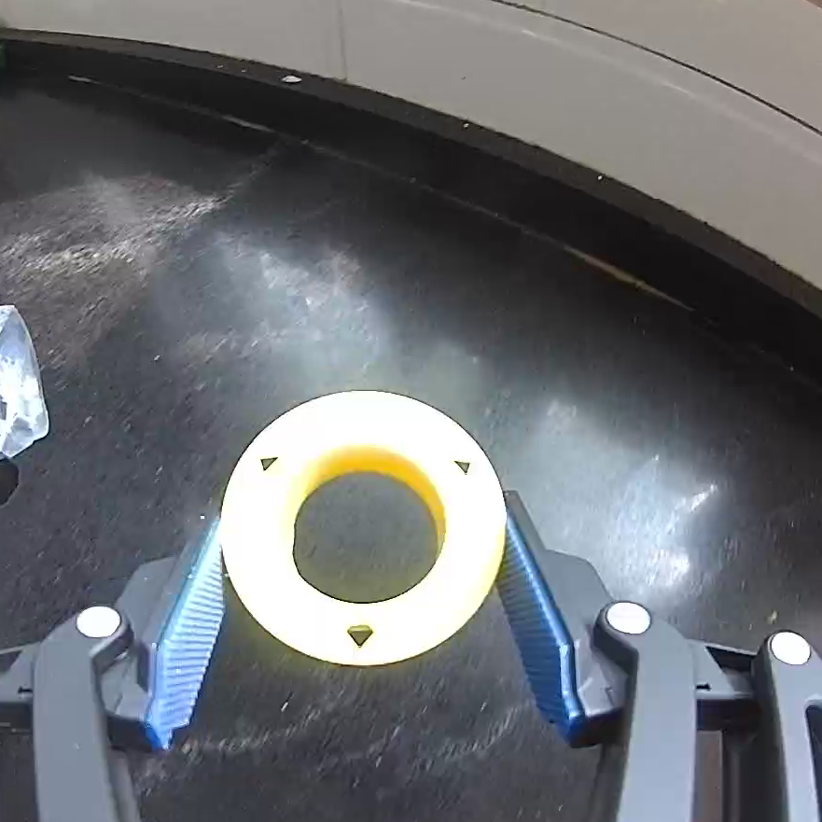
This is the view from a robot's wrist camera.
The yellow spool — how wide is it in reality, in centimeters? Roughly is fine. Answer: 5
